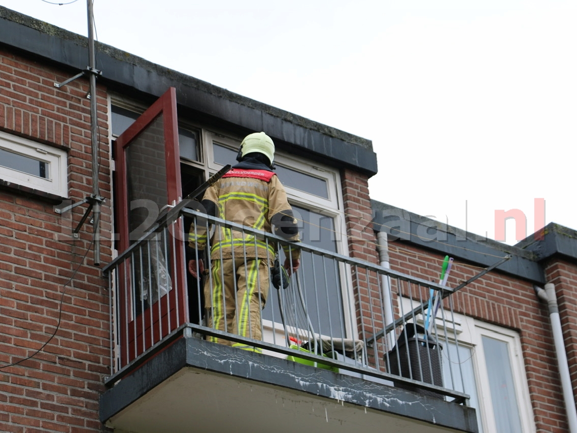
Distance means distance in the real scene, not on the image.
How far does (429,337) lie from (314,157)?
147 inches

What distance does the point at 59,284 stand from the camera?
664 inches

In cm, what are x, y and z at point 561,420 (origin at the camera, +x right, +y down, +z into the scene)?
(270, 202, 2218)

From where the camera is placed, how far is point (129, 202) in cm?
1815

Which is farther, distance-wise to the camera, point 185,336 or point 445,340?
point 445,340

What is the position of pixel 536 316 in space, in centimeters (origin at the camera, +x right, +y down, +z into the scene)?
(259, 104, 2340)

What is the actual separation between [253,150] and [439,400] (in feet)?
8.22

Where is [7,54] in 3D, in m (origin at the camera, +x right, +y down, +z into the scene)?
(-2.32, -1.34, 18.49)

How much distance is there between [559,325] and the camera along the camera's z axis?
75.2 feet

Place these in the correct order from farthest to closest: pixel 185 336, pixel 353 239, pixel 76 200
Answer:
pixel 353 239
pixel 76 200
pixel 185 336

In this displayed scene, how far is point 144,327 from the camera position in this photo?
53.2ft

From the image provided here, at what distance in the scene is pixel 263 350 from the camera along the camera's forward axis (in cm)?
1816

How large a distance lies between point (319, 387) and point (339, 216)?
564 cm

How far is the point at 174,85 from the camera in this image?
20.0 meters

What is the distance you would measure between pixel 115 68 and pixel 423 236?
15.0 feet

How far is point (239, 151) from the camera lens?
19549 mm

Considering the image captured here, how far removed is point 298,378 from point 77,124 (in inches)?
151

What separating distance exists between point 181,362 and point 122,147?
4.27 m

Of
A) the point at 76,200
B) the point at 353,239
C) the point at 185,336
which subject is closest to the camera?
the point at 185,336

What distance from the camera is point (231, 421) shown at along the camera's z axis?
53.8 feet

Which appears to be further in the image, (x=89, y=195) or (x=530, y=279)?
(x=530, y=279)

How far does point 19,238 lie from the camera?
1684 cm
